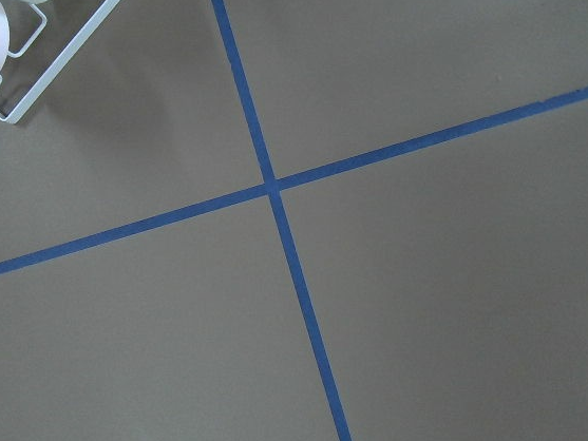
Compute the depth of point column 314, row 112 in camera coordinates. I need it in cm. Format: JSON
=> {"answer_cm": 41.6}
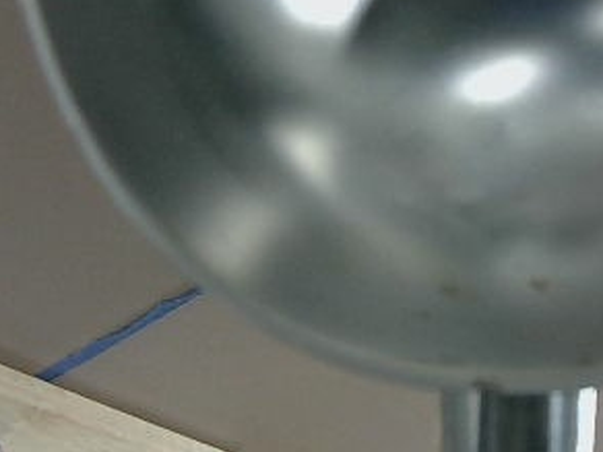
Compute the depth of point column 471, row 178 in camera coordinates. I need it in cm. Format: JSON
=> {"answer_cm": 11.5}
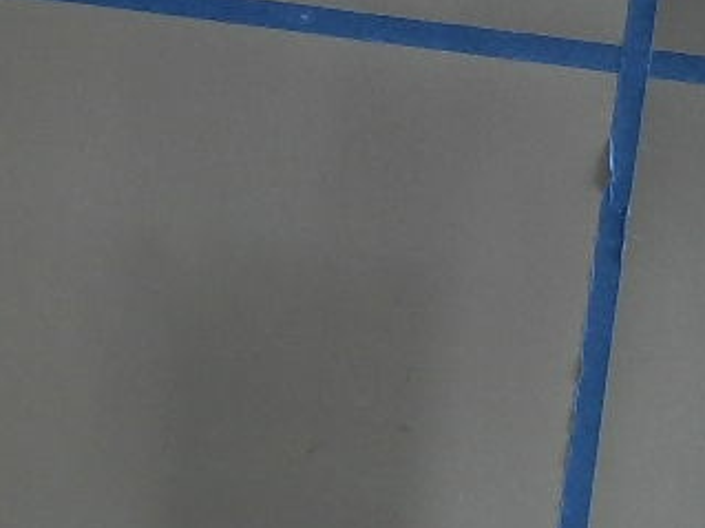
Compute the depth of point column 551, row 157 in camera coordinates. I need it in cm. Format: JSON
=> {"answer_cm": 35.3}
